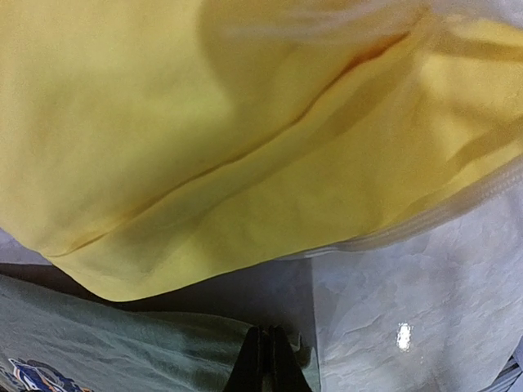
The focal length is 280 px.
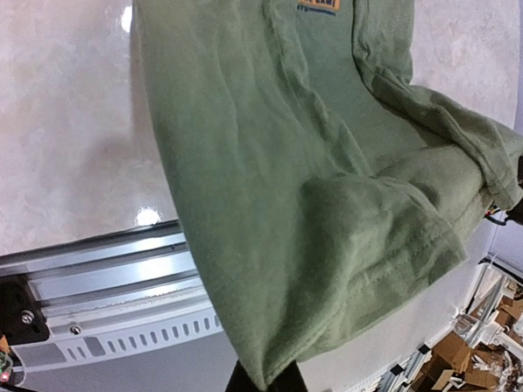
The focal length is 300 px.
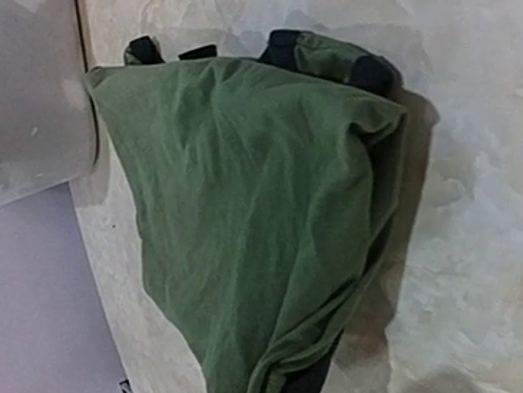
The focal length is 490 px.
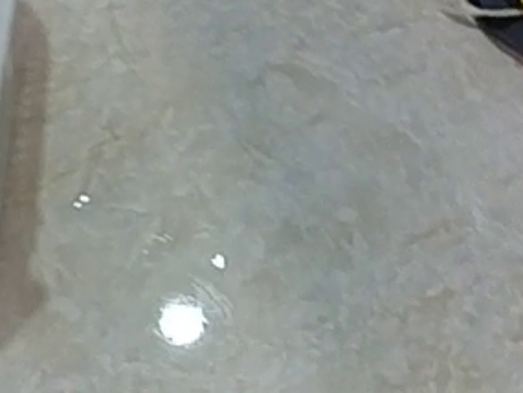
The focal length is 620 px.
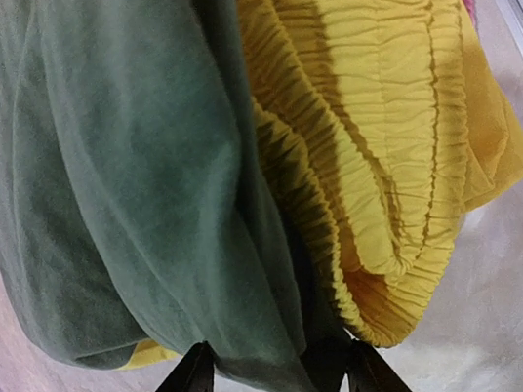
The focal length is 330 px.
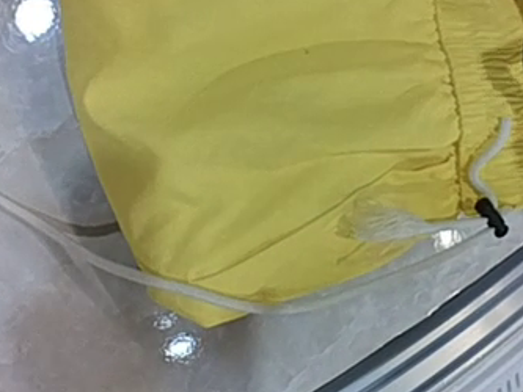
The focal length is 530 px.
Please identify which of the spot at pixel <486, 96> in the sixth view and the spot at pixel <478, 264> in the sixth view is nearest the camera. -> the spot at pixel <486, 96> in the sixth view
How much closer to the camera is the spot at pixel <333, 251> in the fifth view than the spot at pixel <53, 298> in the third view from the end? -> 360 millimeters
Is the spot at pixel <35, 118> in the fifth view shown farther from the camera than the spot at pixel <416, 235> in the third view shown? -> no
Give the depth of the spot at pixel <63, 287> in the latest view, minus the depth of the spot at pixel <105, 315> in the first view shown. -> 105 millimeters
